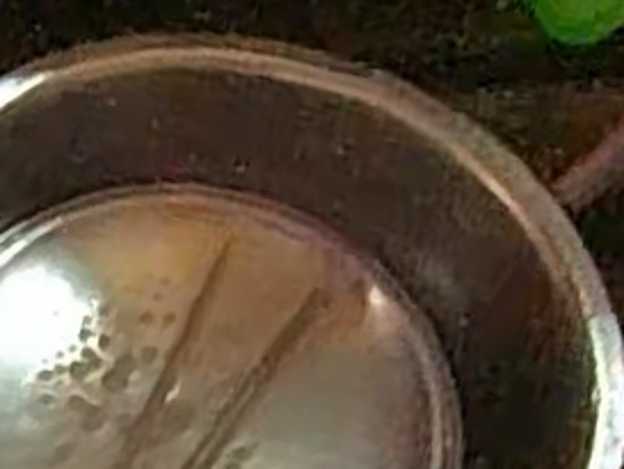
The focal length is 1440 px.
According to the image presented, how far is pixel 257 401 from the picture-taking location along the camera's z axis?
873mm

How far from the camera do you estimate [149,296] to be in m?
0.897

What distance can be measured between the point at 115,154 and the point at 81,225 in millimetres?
51

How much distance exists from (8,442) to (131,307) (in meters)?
0.119

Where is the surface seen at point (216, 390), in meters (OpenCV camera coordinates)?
(-0.058, 0.094, 0.876)

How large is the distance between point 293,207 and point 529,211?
145 mm

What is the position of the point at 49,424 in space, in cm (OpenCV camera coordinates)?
(-15.5, 11.3, 84.5)

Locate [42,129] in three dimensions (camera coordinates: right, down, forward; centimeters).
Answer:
(-16.7, -6.6, 88.6)

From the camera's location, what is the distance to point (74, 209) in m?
0.897

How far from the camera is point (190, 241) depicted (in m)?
0.912

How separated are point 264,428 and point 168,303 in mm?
101

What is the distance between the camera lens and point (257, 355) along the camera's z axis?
886mm

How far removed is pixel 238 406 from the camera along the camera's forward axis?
871mm

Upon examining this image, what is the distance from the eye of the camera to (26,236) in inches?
34.73

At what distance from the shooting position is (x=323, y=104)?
0.907 meters

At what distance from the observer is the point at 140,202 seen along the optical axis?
0.914 m
